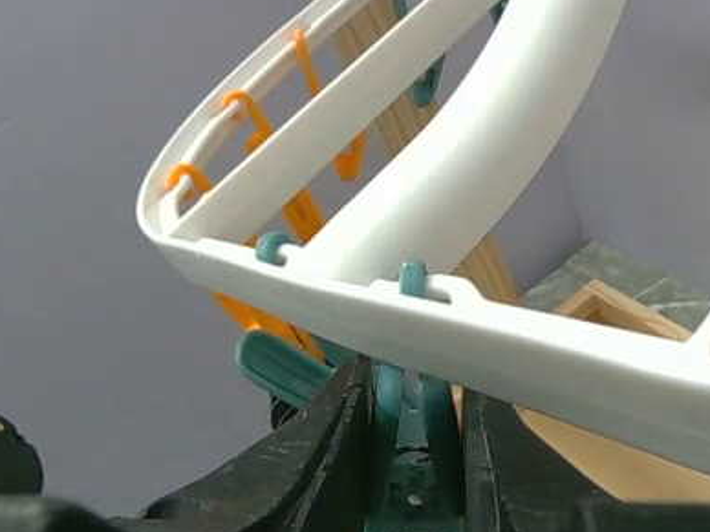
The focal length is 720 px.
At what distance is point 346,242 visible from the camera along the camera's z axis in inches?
5.90

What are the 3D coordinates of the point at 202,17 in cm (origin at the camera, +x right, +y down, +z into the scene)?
(-11.5, -19.0, 57.1)

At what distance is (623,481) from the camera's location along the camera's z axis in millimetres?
548

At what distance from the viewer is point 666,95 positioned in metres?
0.572

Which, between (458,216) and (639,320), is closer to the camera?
(458,216)

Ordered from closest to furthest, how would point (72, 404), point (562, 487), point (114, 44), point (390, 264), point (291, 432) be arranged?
1. point (562, 487)
2. point (291, 432)
3. point (390, 264)
4. point (114, 44)
5. point (72, 404)

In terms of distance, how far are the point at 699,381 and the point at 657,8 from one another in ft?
1.729

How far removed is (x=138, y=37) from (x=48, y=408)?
12.26 inches

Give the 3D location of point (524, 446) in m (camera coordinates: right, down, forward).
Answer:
(0.023, 0.024, 0.094)

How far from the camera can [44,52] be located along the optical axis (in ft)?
1.765

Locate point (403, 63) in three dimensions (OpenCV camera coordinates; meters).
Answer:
(0.016, -0.066, 0.235)

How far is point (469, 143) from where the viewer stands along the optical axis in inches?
6.13

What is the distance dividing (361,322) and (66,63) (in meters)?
0.480

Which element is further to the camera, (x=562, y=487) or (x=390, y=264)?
(x=390, y=264)

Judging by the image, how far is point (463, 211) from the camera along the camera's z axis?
15.4cm

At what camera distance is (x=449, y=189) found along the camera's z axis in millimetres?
153

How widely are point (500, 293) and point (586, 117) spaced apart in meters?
0.225

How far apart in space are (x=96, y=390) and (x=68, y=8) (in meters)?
0.307

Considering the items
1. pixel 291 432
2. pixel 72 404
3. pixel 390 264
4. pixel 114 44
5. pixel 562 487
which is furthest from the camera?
pixel 72 404

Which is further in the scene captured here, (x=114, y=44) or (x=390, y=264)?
(x=114, y=44)

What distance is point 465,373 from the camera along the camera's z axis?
0.409 ft

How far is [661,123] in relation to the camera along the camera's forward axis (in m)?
0.595
